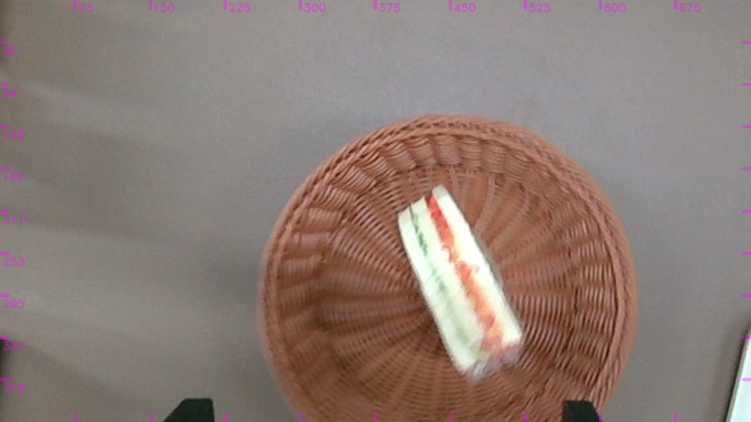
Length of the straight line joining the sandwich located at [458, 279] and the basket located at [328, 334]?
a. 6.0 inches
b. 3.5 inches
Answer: a. 6.0 inches
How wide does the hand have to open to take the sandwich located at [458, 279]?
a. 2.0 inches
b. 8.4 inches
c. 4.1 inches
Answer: a. 2.0 inches
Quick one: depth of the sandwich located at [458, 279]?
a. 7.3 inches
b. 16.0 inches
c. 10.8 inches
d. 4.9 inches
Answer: b. 16.0 inches
